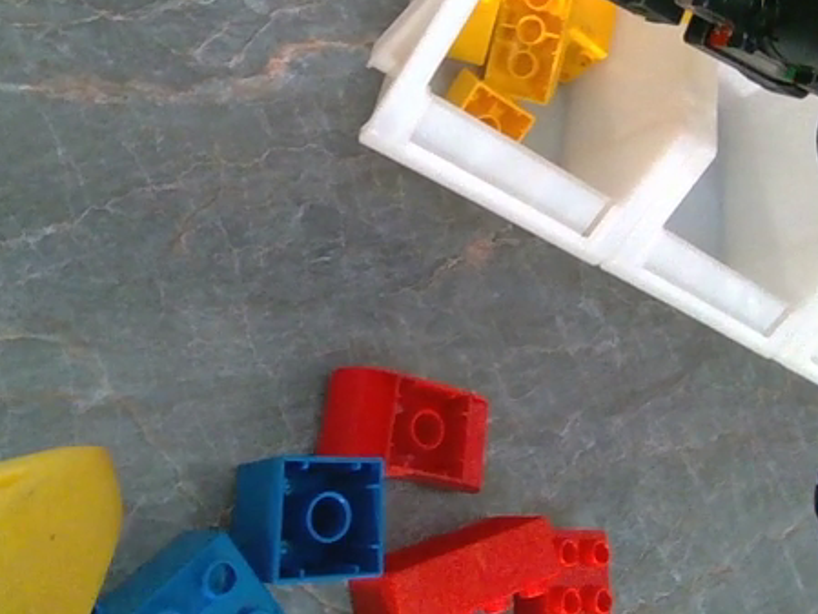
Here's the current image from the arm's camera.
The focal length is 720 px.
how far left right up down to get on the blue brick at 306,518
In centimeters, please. 4.2 to the left, 8.7 down
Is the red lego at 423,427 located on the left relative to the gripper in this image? Yes.
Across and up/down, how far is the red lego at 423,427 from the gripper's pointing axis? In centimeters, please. 1.4 to the left, 10.4 down
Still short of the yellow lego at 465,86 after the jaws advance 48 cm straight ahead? No.
